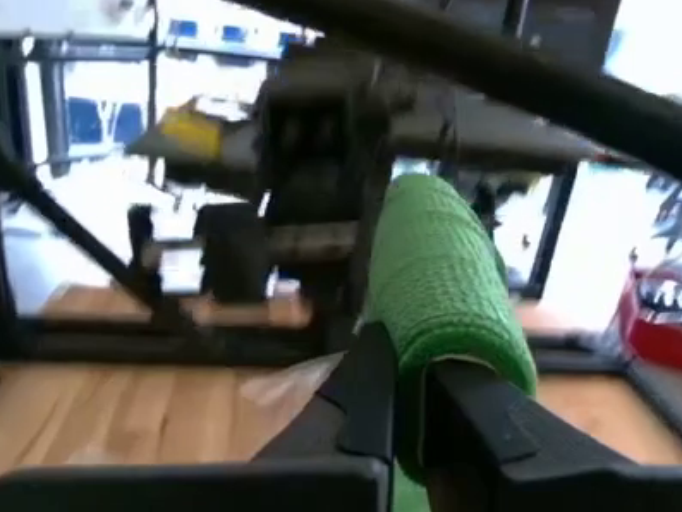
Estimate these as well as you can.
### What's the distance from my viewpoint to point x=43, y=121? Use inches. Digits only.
111.8

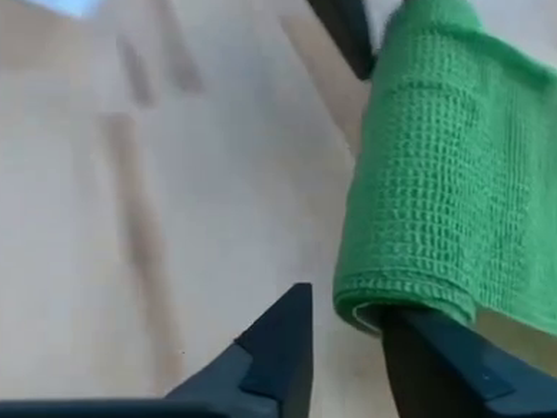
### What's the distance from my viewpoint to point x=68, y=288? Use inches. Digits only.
6.3

